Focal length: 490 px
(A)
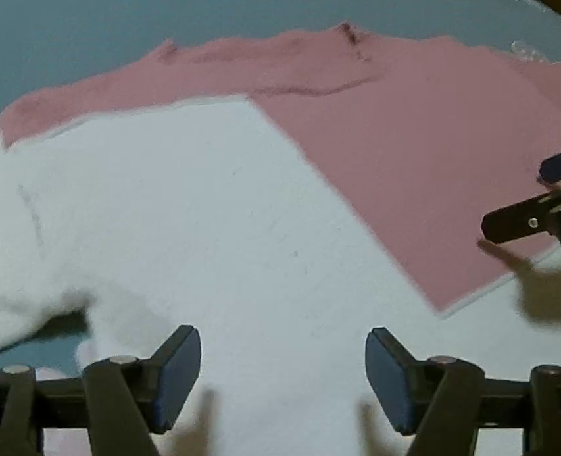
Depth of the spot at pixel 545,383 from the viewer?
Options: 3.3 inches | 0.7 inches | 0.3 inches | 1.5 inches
3.3 inches
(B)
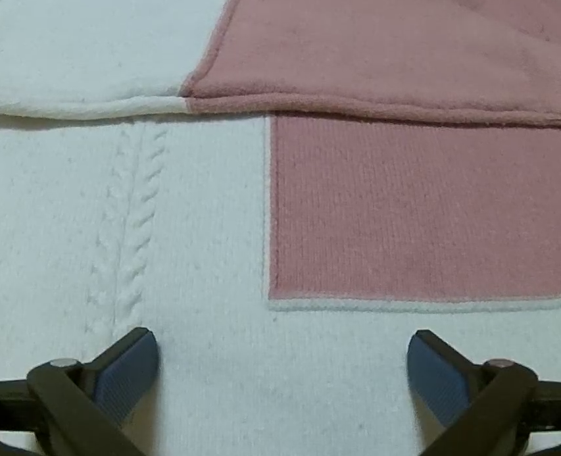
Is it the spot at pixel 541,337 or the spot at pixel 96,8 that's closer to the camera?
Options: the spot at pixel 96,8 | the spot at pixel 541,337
the spot at pixel 541,337
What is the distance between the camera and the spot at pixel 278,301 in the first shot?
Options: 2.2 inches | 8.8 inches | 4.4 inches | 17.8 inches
8.8 inches
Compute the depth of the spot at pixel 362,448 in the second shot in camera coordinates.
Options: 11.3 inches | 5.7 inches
5.7 inches
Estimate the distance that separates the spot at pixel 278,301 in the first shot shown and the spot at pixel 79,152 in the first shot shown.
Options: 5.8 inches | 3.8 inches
5.8 inches
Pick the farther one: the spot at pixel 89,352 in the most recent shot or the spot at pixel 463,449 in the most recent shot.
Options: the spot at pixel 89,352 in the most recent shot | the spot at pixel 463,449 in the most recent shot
the spot at pixel 89,352 in the most recent shot
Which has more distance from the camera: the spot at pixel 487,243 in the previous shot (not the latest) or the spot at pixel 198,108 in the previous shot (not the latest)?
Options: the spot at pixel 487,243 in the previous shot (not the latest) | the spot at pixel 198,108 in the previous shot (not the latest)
the spot at pixel 198,108 in the previous shot (not the latest)
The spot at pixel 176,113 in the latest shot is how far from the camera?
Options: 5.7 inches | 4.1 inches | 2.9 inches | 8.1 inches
8.1 inches
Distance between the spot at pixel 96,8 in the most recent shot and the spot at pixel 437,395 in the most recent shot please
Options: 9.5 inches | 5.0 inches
9.5 inches
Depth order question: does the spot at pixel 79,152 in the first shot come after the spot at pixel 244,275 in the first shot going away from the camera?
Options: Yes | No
Yes
